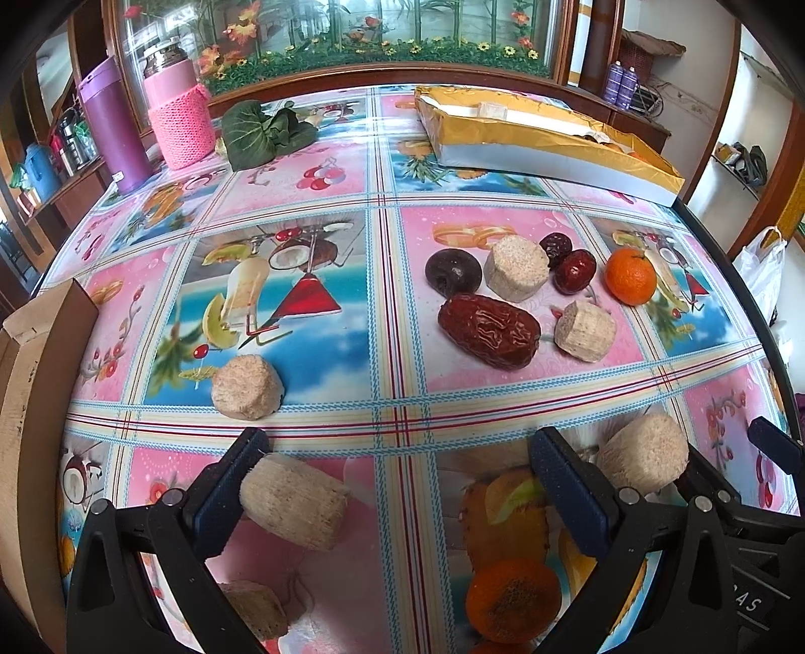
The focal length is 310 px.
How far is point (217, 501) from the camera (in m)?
0.07
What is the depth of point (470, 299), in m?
0.12
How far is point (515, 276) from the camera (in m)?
0.14
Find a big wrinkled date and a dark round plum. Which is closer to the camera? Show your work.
Big wrinkled date: at (493, 330), depth ≈ 11.7 cm
Dark round plum: at (454, 271), depth ≈ 13.8 cm
Compare the depths: 11.7 < 13.8
Closer to the camera: big wrinkled date
